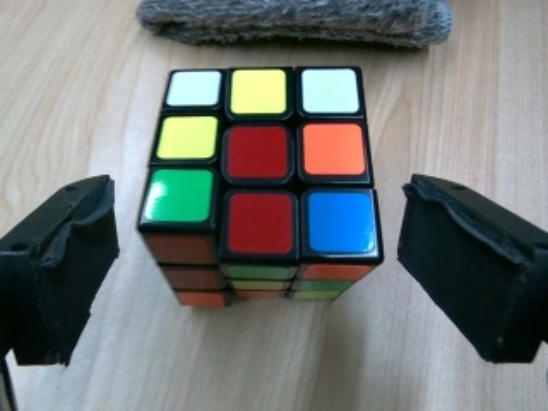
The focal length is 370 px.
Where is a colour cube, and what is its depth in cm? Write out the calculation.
Position in the image: (259, 221)
Edge pixels: (144, 191), (371, 179)
Size in pixels = √((371 - 144)² + (191 - 179)²) = 227 px
True size ≈ 5.1 cm
Depth = focal length · true size / size in pixels = 370 · 5.1 / 227 = 8.3 cm
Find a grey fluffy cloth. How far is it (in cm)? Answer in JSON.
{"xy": [408, 23], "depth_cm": 15.4}
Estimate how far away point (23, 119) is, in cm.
18.6
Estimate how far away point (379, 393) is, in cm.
11.9
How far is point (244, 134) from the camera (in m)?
0.09
